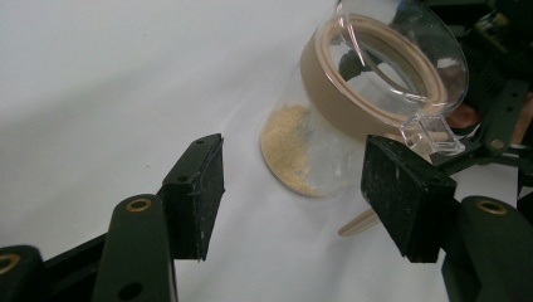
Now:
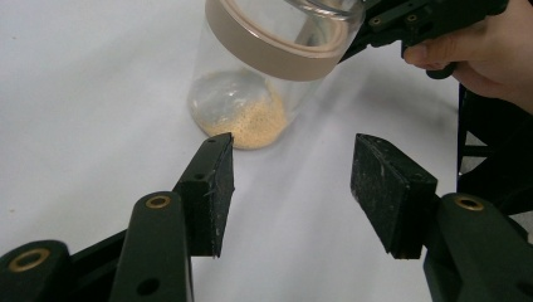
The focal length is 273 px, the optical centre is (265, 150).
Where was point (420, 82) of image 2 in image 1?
hidden
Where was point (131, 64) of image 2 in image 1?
[230, 60]
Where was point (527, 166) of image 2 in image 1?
out of view
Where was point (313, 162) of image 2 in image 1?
hidden
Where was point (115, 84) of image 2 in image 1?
[218, 76]
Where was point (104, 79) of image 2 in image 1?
[210, 71]
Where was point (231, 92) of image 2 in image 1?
moved
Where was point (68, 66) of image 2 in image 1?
[183, 58]
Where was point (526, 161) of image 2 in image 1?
out of view
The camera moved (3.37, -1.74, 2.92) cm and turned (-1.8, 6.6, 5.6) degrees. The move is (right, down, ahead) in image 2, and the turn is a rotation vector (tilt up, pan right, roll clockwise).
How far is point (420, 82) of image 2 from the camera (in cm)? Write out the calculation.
Same point in image 1: hidden, so can't triangulate
Estimated depth ≈ 33.1 cm
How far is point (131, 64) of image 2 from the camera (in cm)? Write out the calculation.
Same point in image 1: (230, 60)
Lens distortion: small
With the camera's turn undone = (230, 60) rotated by (1.8, -6.6, -5.6) degrees = (187, 54)
Shift in x = 187 - 131 = 56 px
Pixels from centre = 187 - 265 = -78 px
Depth = (focal length × move right - pixels from centre × move ahead) / shift = (273 × 3.37 - (-78) × 2.92) / 56 = (920.01 - (-227.76)) / 56 = 1147.77 / 56 = 20.5 cm
